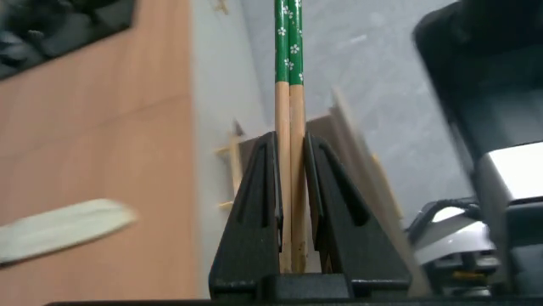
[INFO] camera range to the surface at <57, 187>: 264 mm
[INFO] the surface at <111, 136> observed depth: 279 mm
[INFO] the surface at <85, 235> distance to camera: 225 mm
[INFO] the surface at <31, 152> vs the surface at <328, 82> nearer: The surface at <31, 152>
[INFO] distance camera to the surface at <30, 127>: 339 mm
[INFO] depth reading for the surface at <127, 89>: 314 mm
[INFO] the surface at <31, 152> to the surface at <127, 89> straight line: 129 mm
